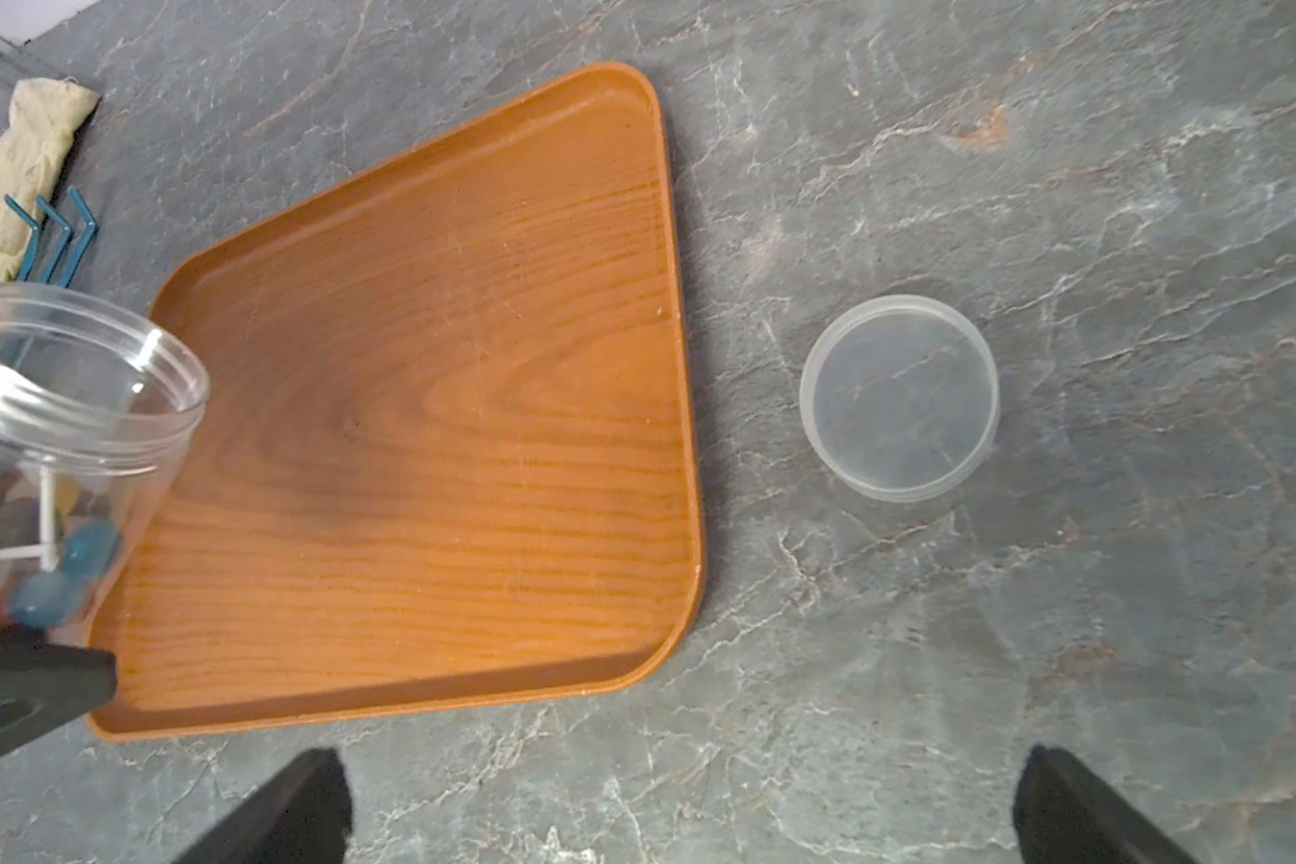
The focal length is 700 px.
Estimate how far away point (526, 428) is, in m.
0.260
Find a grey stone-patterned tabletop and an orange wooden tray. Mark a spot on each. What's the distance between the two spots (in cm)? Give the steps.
Grey stone-patterned tabletop: at (1295, 223), depth ≈ 18.0 cm
Orange wooden tray: at (431, 441), depth ≈ 27.8 cm
Gap in the image plane ≈ 26.3 cm
Depth gap = 27.8 - 18.0 = 9.8 cm
Total distance = √(gap in the image plane² + depth gap²) = √(26.3² + 9.8²) = 28.1 cm
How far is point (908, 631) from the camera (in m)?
0.191
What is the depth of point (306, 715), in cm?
24.9
